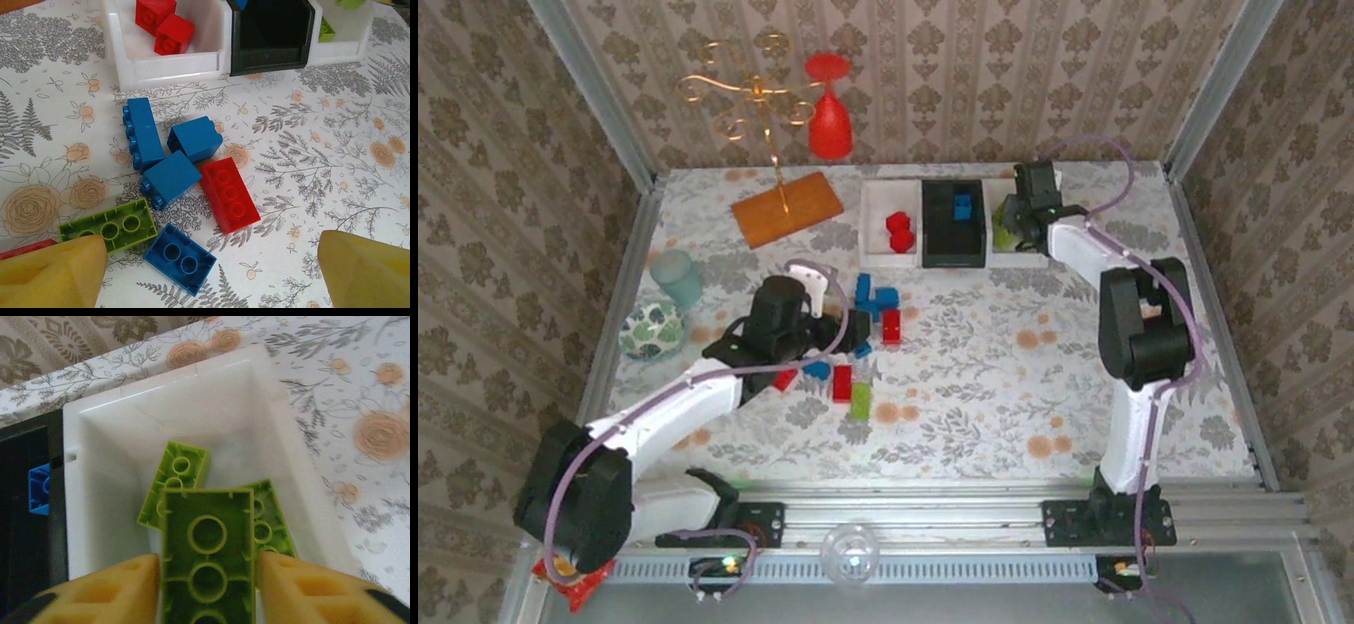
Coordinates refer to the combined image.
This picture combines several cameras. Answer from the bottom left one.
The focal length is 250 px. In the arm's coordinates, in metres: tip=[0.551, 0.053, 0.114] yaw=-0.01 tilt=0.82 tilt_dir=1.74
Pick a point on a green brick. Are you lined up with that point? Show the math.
Green brick: at (206, 533)
Where the gripper would land if lowered vertically: (210, 565)
Offset right in the image ≈ 0.000 m
Offset up in the image ≈ 0.011 m
Image right, in the arm's axes = (cos(yaw), sin(yaw)) = (cos(-0.01), sin(-0.01)) = (1.000, -0.010)
Image up, in the arm's axes = (-sin(yaw), cos(yaw)) = (0.010, 1.000)
Move = offset right * image right + offset up * image up = 0.000 * (1.000, -0.010) + 0.011 * (0.010, 1.000) = (0.000, 0.011) m
New position = tip + move = (0.551, 0.053) + (0.000, 0.011) = (0.551, 0.064) m
Length of the move = sqrt(0.000^2 + 0.011^2) = 0.011 m
Lined up (within 0.02 m)? 0.011 < 0.02, so yes
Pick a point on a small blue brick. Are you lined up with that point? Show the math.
Small blue brick: at (40, 488)
Where the gripper would land if lowered vertically: (210, 565)
Offset right in the image ≈ -0.130 m
Offset up in the image ≈ 0.052 m
Image right, in the arm's axes = (cos(yaw), sin(yaw)) = (cos(-0.01), sin(-0.01)) = (1.000, -0.010)
Image up, in the arm's axes = (-sin(yaw), cos(yaw)) = (0.010, 1.000)
Move = offset right * image right + offset up * image up = -0.130 * (1.000, -0.010) + 0.052 * (0.010, 1.000) = (-0.129, 0.053) m
New position = tip + move = (0.551, 0.053) + (-0.129, 0.053) = (0.422, 0.106) m
Length of the move = sqrt((-0.129)^2 + 0.053^2) = 0.139 m
Lined up (within 0.02 m)? 0.139 >= 0.02, so no
